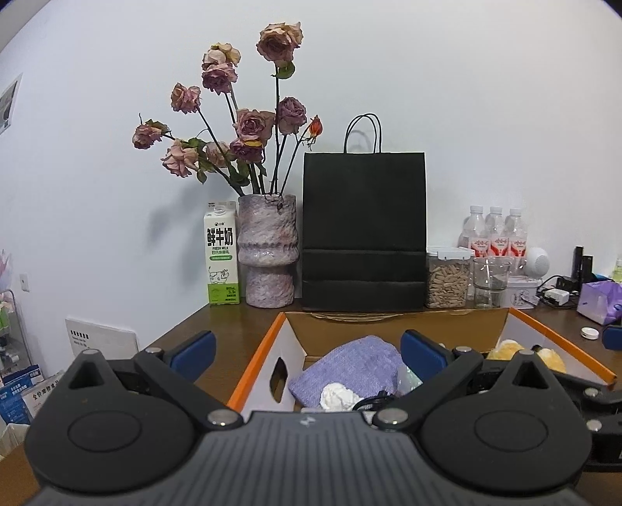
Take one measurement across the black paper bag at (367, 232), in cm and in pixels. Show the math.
Physical size ≈ 25.4 cm
Edges: (302, 232), (425, 232)
Size in pixels = 425 − 302 = 123 px
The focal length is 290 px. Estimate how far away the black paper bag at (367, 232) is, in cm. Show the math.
Distance from the camera = focal length × physical size / size in pixels = 290 × 25.4 / 123 = 59.9 cm
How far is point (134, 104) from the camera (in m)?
0.703
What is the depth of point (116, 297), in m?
0.816
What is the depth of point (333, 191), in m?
0.582
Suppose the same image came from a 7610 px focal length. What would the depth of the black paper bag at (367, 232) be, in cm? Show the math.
Distance from the camera = focal length × physical size / size in pixels = 7610 × 25.4 / 123 = 1571.5 cm
